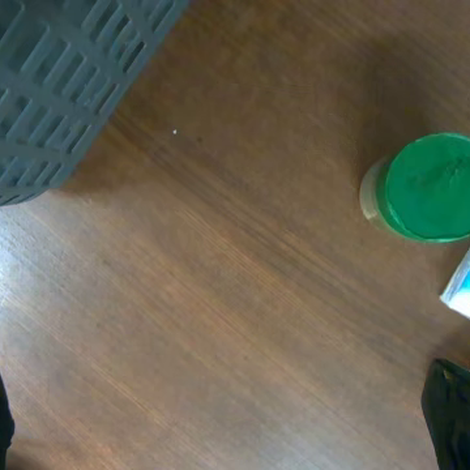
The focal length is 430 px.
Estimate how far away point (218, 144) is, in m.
0.36
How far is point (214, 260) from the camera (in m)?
0.36
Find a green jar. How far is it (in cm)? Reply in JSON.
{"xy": [430, 191], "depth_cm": 25.3}
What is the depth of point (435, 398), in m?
0.09
